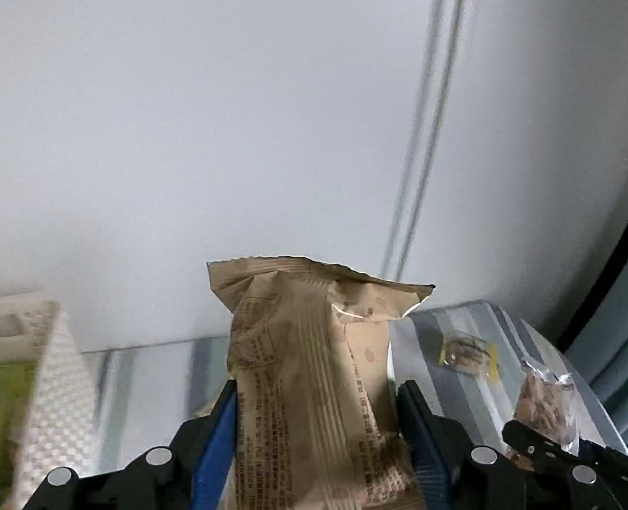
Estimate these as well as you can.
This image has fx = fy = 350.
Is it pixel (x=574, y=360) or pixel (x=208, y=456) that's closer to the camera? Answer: pixel (x=208, y=456)
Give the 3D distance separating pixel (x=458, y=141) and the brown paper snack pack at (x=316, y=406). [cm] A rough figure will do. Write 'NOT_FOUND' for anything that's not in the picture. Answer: 26 cm
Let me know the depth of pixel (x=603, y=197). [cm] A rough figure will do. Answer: 36 cm
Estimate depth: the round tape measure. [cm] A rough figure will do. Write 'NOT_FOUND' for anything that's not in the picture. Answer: NOT_FOUND
